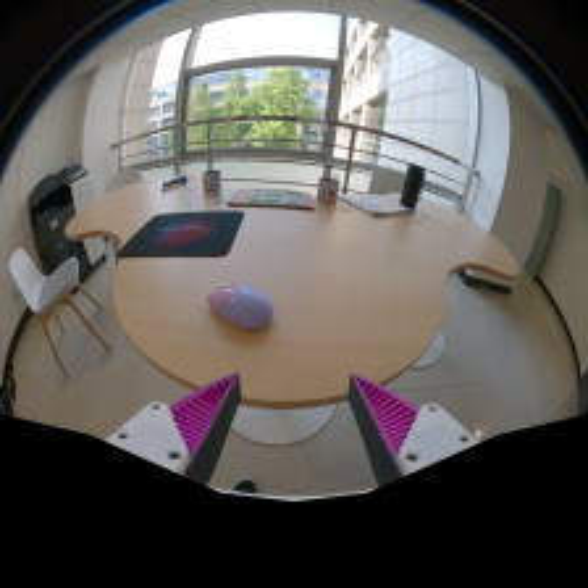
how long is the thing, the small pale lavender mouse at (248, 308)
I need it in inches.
~3 in

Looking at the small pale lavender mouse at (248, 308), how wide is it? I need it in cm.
~6 cm

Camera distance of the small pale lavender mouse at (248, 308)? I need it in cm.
~30 cm

